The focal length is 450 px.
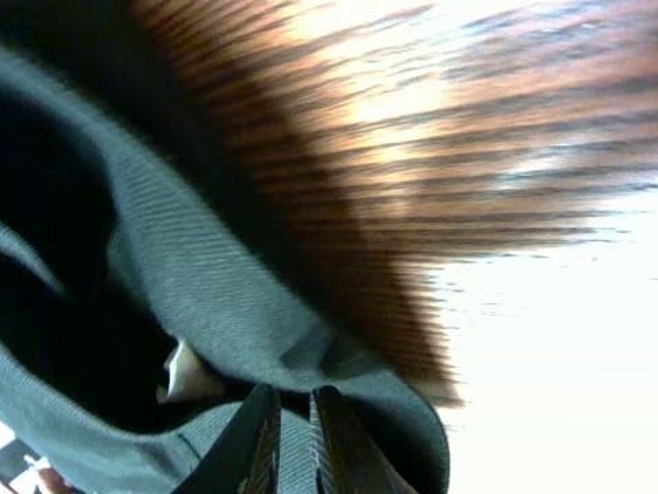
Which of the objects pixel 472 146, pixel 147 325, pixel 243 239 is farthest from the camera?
pixel 147 325

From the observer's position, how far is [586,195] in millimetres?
73

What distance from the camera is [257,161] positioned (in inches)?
4.05

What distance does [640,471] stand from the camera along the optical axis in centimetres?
10.5

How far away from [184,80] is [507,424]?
11.6cm

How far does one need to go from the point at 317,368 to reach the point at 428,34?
0.075 m

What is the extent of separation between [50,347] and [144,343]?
0.080 feet

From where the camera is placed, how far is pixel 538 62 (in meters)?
0.065

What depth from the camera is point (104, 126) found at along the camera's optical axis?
8.9cm

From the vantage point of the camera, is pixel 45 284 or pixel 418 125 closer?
pixel 418 125

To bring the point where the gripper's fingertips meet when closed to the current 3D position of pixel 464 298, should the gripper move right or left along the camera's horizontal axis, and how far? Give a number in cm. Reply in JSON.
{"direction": "right", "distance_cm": 3.7}

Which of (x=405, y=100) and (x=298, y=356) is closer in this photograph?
(x=405, y=100)

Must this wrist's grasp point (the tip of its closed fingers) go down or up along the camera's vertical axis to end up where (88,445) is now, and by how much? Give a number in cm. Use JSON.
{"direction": "down", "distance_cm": 4.0}

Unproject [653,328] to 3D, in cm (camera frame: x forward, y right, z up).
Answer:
(8.2, 5.6, -1.4)

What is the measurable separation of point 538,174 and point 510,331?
0.124 ft

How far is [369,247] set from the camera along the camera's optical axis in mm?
102

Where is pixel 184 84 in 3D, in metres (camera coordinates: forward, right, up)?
(0.098, -0.033, 0.037)

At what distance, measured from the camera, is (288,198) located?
0.105 meters

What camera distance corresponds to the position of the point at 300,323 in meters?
0.104

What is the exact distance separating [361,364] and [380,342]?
1.7cm

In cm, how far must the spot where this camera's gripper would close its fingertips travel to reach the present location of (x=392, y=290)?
3.5

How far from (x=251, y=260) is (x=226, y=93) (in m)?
0.036

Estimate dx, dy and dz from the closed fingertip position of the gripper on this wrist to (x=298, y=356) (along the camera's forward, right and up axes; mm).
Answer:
(13, 0, 8)

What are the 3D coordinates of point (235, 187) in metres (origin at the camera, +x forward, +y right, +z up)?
(0.103, -0.022, 0.014)

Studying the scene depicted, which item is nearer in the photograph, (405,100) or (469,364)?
(405,100)

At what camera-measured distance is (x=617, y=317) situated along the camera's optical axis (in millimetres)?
84

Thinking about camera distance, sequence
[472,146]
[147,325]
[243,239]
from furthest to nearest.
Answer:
[147,325] > [243,239] > [472,146]
